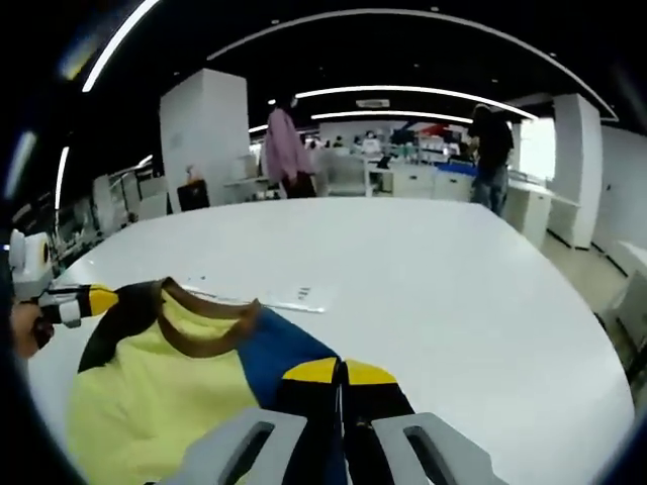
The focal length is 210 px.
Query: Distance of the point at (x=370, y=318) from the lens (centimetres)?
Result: Depth: 22 cm.
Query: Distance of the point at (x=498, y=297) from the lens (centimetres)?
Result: Depth: 22 cm.
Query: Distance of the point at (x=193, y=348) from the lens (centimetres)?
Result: Depth: 18 cm.
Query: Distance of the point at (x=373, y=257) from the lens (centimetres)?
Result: Depth: 34 cm.
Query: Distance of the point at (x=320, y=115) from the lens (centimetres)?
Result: Depth: 465 cm.
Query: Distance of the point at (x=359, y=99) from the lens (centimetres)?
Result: Depth: 429 cm.
